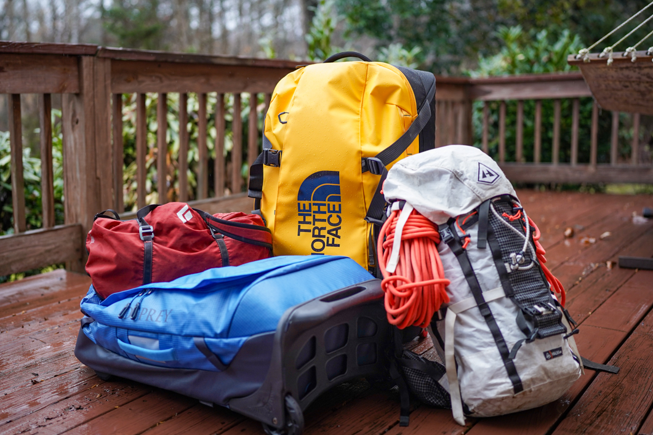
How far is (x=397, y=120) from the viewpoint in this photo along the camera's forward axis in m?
1.75

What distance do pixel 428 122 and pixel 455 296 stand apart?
0.69 metres

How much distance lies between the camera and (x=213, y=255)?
170 cm

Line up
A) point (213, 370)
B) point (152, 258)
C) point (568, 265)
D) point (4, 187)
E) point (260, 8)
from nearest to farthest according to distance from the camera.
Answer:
point (213, 370)
point (152, 258)
point (568, 265)
point (4, 187)
point (260, 8)

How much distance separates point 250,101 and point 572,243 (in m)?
1.85

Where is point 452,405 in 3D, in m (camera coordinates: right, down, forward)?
(0.29, 0.43, 1.35)

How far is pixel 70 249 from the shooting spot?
2.53m

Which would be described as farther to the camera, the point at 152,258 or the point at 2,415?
the point at 152,258

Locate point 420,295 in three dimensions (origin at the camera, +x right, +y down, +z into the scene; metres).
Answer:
(0.21, 0.17, 1.30)

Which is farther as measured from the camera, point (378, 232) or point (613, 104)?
point (613, 104)

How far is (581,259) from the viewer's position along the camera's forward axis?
2739 mm

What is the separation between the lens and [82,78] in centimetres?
238

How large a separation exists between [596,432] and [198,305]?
0.92m

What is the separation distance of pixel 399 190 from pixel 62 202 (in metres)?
2.80

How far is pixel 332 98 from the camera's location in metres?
1.74

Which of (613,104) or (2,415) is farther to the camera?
(613,104)

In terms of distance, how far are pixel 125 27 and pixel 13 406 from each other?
32.9 feet

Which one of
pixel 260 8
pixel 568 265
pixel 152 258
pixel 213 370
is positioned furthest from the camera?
pixel 260 8

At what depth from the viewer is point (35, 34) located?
10311 millimetres

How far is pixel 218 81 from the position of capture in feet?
9.58

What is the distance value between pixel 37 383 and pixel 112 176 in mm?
1197

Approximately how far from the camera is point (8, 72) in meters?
2.15

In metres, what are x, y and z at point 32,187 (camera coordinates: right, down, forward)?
(-1.66, -0.17, 3.28)
